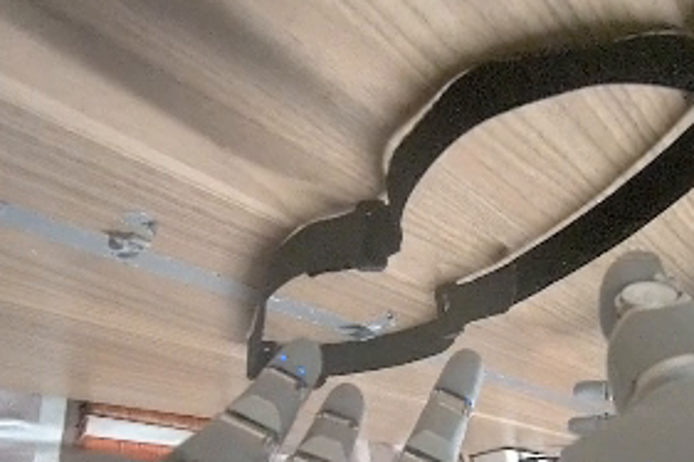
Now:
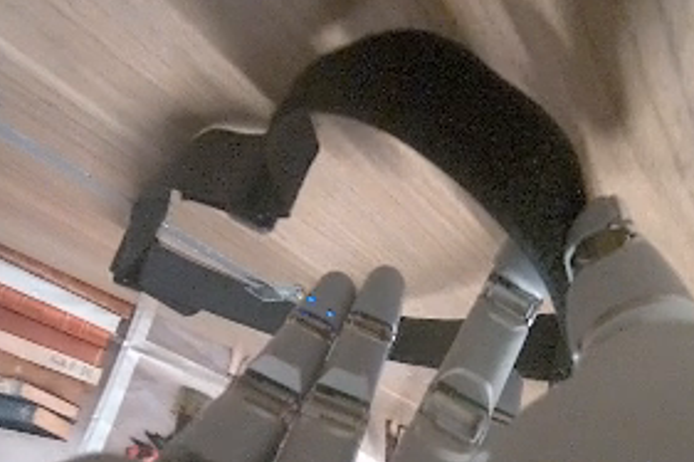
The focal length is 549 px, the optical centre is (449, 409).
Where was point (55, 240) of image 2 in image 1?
[166, 374]
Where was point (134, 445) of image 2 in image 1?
out of view
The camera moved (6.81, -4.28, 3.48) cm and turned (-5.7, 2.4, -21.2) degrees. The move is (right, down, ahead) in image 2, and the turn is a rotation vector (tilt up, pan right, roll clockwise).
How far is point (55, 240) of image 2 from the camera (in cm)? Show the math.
In image 1: (166, 374)
Lens distortion: small, but non-square pixels can throw off triangulation
Depth ≈ 39.8 cm
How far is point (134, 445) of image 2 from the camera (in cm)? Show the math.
In image 1: out of view, so can't triangulate
Depth ≈ 56.6 cm
